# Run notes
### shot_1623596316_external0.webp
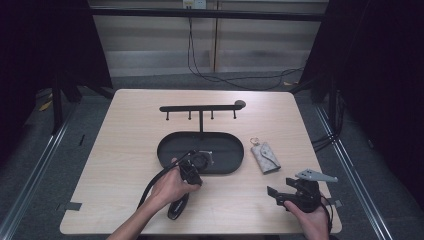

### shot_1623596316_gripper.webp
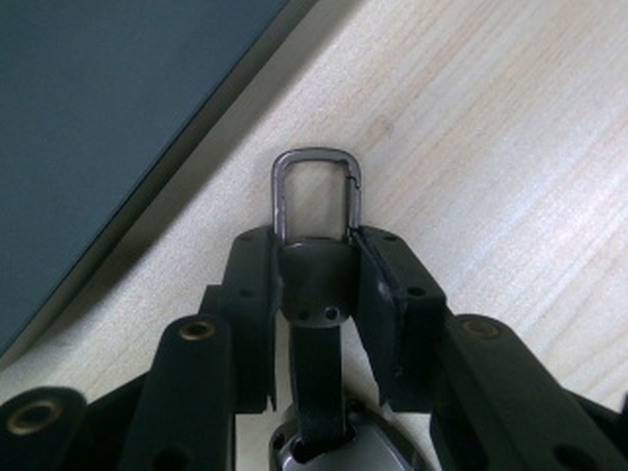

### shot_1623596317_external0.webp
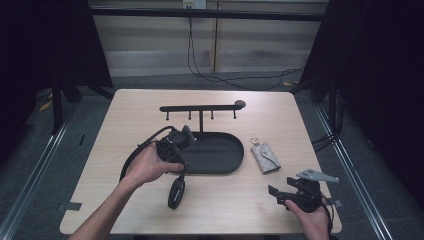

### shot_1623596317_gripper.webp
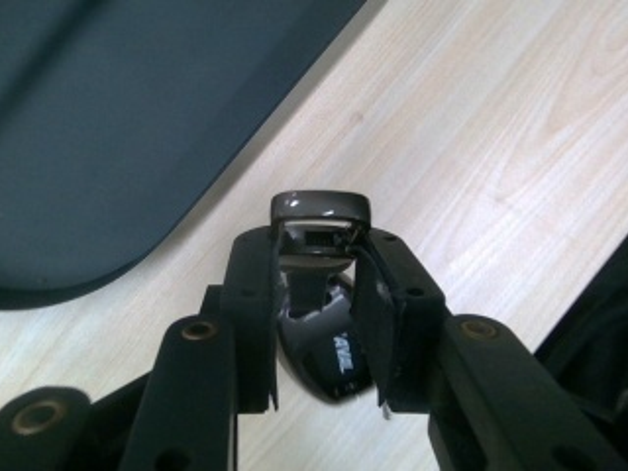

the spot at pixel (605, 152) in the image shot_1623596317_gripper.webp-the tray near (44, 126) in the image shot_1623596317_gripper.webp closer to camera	the tray near (44, 126) in the image shot_1623596317_gripper.webp
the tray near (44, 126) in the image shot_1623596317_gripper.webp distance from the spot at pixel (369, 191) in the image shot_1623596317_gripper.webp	145 millimetres
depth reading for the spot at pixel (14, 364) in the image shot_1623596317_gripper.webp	175 millimetres
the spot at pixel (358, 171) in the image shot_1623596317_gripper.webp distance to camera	202 millimetres
